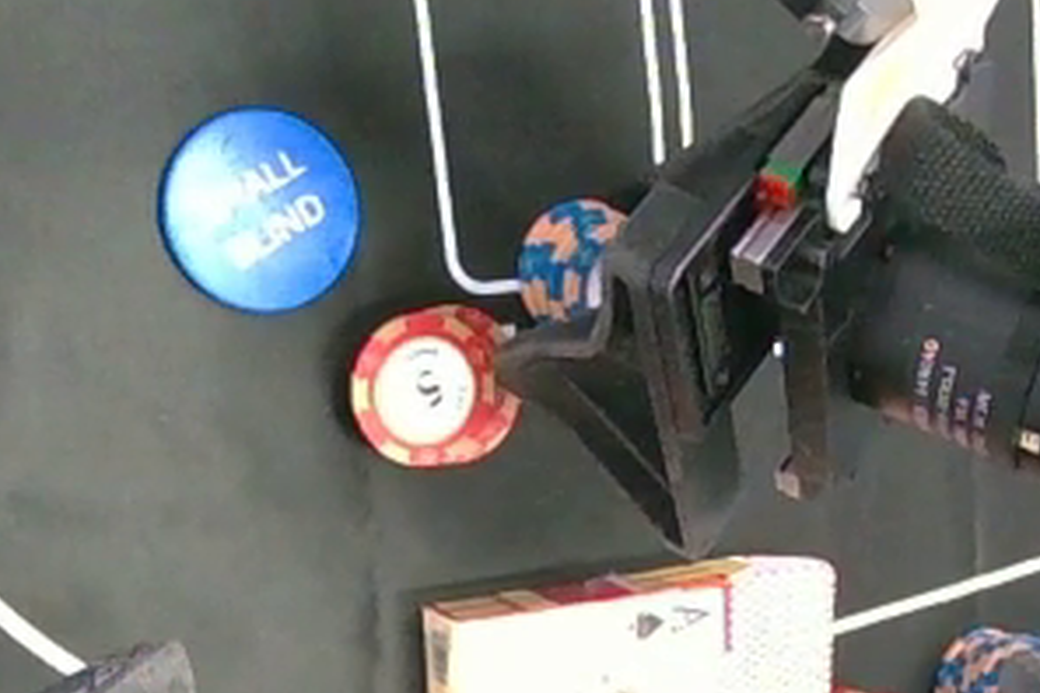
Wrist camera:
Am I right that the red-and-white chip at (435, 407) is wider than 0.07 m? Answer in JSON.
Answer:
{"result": false}
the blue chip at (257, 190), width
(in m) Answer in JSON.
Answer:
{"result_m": 0.048}
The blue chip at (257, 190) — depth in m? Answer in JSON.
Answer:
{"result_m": 0.335}
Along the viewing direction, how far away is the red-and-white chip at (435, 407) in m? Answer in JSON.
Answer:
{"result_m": 0.358}
